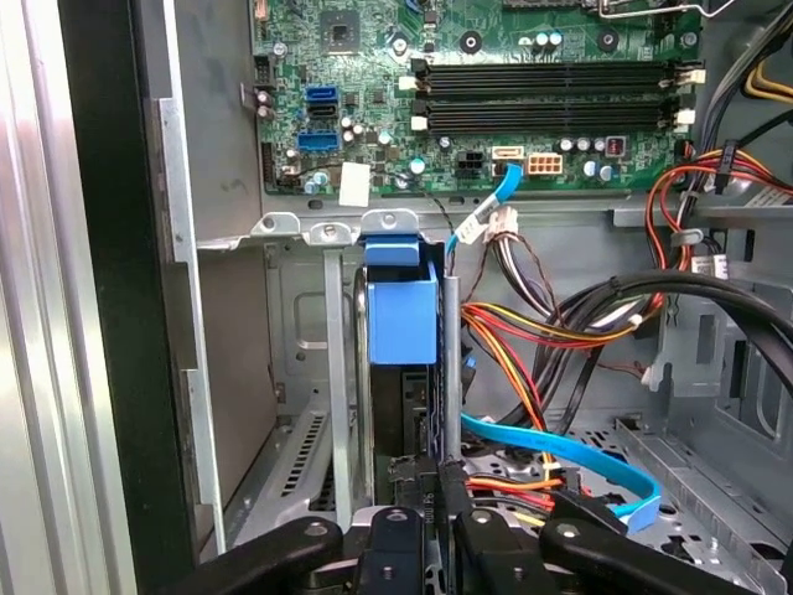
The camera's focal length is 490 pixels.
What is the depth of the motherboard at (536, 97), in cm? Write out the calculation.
Actual size: about 23.3 cm
Opposite edges: (257, 97), (693, 97)
Apparent size = 693 - 257 = 436 px
Distance from the camera = focal length * actual size / apparent size = 490 * 23.3 / 436 = 26.2 cm
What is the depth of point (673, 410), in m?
0.31
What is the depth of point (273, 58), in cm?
26.6
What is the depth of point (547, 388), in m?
0.25
